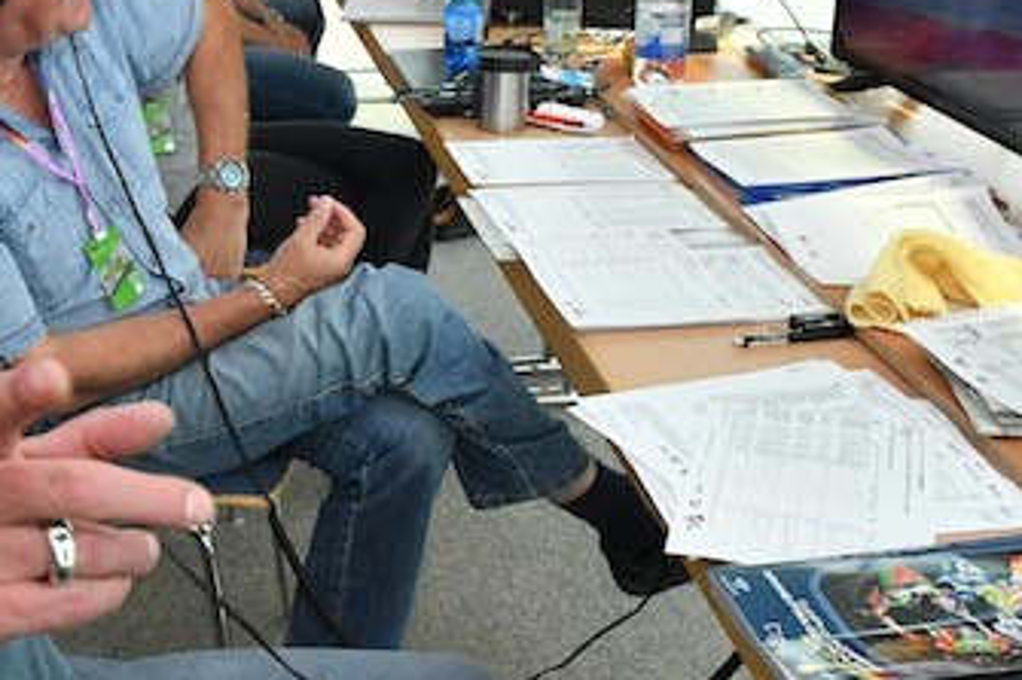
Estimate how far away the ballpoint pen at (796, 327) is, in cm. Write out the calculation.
Opposite edges: (738, 338), (854, 327)
Physical size across the line of sight ≈ 11.9 cm
Apparent size = √((854 - 738)² + (338 - 327)²) = 117 px
Focal length ≈ 1520 px
Distance = focal length × physical size / apparent size = 1520 × 11.9 / 117 = 154.6 cm
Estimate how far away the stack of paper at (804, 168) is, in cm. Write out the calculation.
Opposite edges: (690, 146), (948, 170)
Physical size across the line of sight ≈ 35.3 cm
Apparent size = √((948 - 690)² + (170 - 146)²) = 259 px
Distance = focal length × physical size / apparent size = 1520 × 35.3 / 259 = 207.2 cm
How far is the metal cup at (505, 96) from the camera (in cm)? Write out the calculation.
Opposite edges: (506, 46), (505, 135)
Physical size across the line of sight ≈ 13.1 cm
Apparent size = √((506 - 505)² + (135 - 46)²) = 89 px
Distance = focal length × physical size / apparent size = 1520 × 13.1 / 89 = 223.7 cm
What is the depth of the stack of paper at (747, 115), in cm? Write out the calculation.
Opposite edges: (645, 118), (854, 106)
Physical size across the line of sight ≈ 31.7 cm
Apparent size = √((854 - 645)² + (118 - 106)²) = 209 px
Distance = focal length × physical size / apparent size = 1520 × 31.7 / 209 = 230.5 cm
